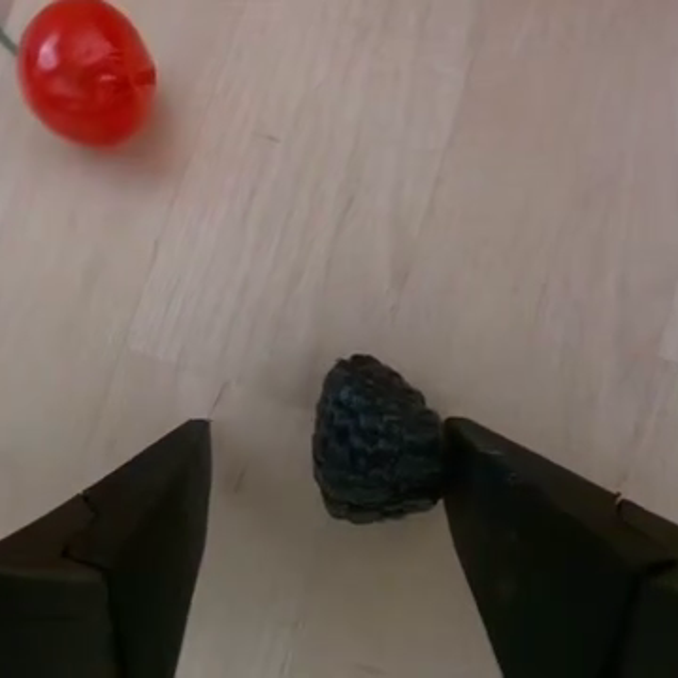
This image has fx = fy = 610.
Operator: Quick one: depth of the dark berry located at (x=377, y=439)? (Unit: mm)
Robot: 92 mm
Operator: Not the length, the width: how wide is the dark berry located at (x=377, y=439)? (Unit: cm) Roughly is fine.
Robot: 2 cm
